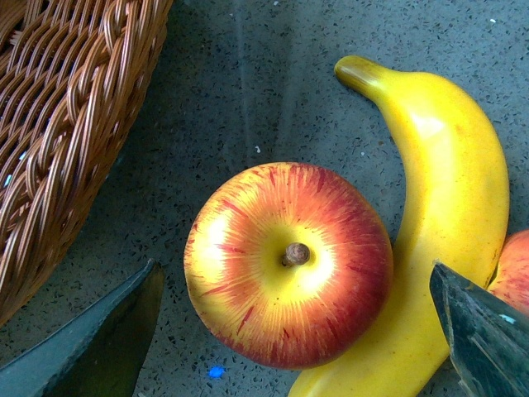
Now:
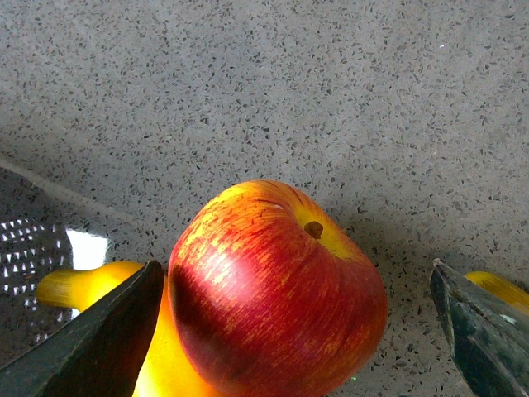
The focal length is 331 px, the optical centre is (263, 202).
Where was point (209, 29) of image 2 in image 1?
out of view
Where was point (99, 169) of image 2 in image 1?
[345, 8]
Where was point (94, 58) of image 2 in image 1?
out of view
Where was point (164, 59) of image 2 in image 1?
out of view
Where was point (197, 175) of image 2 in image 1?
[438, 43]
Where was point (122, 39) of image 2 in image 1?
out of view
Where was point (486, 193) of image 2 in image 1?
out of view
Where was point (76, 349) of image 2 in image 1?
on the gripper
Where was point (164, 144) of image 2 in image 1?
[410, 7]
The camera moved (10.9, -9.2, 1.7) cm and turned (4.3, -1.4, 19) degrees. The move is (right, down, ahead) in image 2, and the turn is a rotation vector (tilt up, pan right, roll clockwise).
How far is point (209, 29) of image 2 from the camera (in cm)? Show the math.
Match in image 1: out of view, so can't triangulate
Depth ≈ 20.5 cm
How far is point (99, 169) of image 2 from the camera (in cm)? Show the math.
Match in image 1: (345, 8)
Lens distortion: small
With the camera's turn undone = (345, 8) rotated by (-4.3, 1.4, -19) degrees = (289, 22)
Parallax in x = 289 - 99 = 190 px
Pixels from centre = 289 - 263 = 26 px
Depth = (focal length · move right - pixels from centre · move ahead) / parallax = (331 · 10.9 - 26 · 1.7) / 190 = (3607.9 - 44.2) / 190 = 3563.7 / 190 = 18.8 cm
